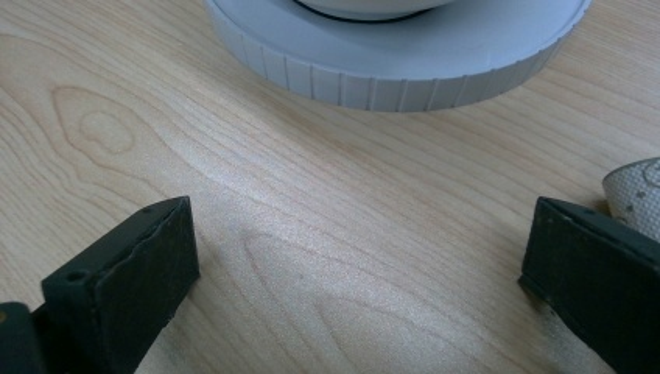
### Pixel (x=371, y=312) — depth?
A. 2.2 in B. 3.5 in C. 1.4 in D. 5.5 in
B

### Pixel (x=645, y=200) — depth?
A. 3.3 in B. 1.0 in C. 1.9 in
A

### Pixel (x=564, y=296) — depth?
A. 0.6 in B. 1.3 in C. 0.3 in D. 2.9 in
D

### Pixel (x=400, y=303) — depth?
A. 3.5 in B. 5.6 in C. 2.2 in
A

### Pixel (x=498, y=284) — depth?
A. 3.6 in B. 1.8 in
A

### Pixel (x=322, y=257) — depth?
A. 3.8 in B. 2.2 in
A

